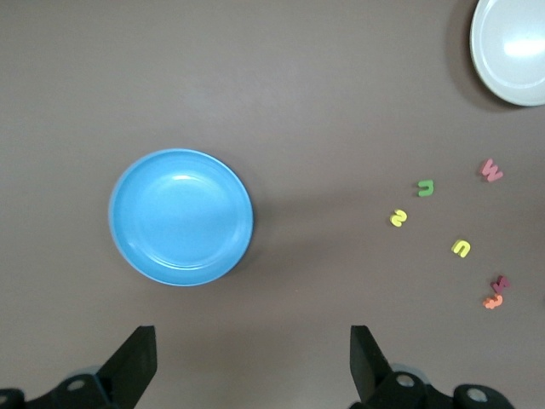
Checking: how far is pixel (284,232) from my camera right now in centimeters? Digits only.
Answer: 50.2
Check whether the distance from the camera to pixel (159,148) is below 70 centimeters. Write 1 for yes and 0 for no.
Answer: 1
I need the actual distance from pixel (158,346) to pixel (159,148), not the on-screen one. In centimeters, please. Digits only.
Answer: 30.9
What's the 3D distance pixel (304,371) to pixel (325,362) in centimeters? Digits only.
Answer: 3.9
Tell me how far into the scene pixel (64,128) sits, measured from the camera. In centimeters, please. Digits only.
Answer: 45.4
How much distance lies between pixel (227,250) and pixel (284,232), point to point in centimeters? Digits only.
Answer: 8.9
